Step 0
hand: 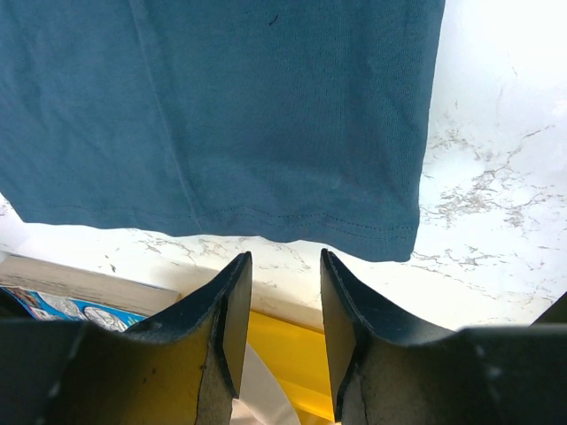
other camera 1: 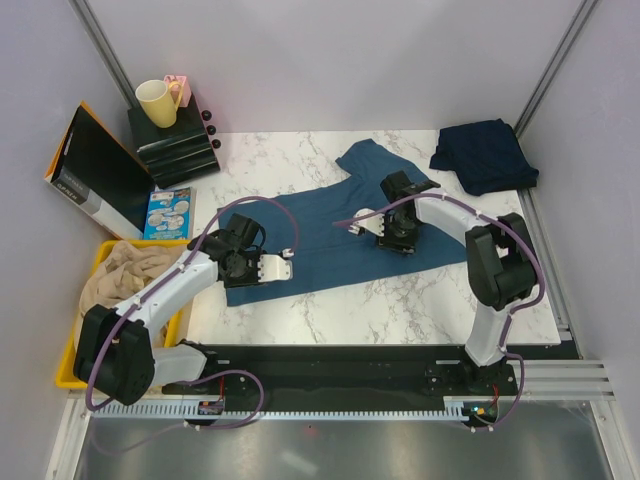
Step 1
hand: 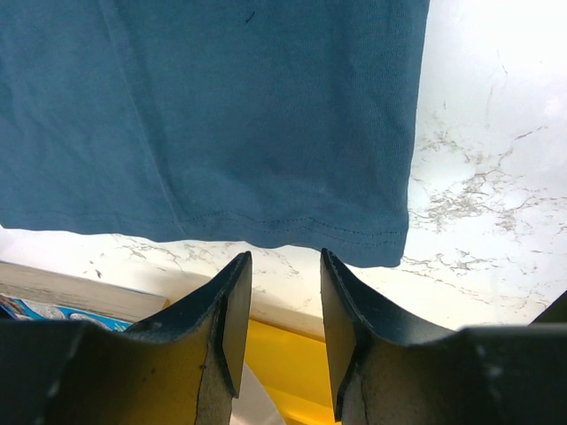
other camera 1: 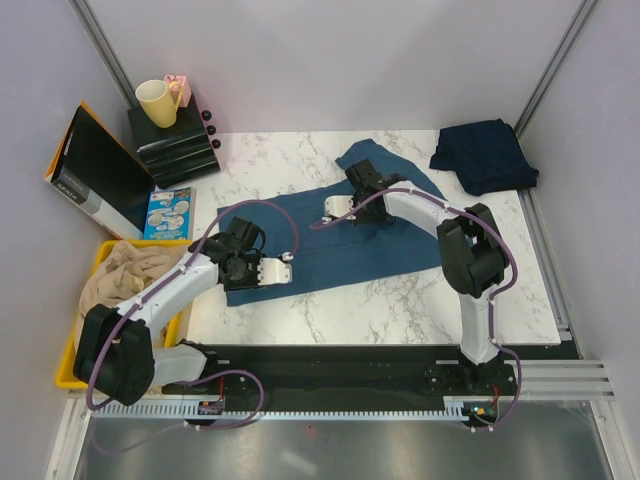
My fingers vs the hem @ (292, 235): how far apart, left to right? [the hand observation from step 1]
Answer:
0.4 cm to the right
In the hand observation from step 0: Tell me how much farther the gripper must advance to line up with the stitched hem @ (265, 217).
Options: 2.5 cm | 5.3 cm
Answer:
5.3 cm
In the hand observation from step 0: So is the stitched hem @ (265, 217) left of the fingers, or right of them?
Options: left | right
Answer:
left
